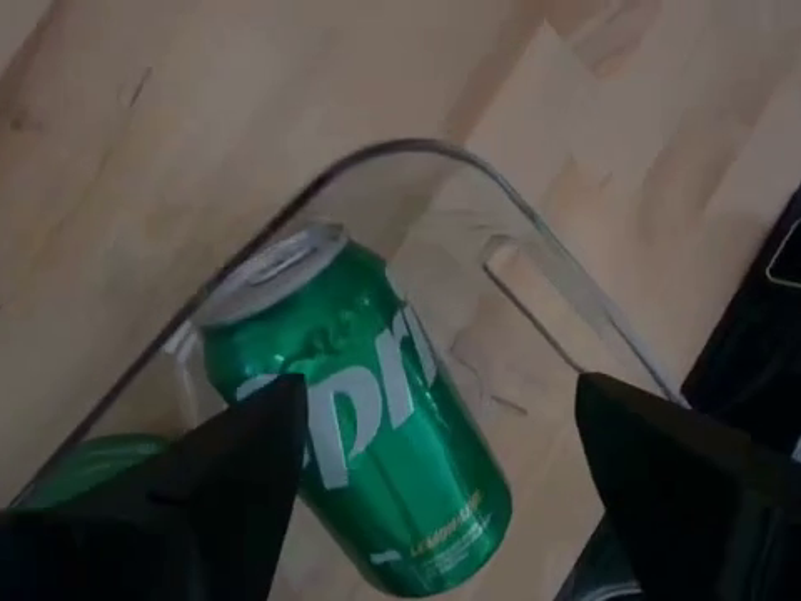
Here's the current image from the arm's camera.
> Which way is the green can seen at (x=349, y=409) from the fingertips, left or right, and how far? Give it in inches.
0.8 inches left to line up with the green can seen at (x=349, y=409).
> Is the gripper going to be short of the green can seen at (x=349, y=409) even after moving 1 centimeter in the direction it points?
yep
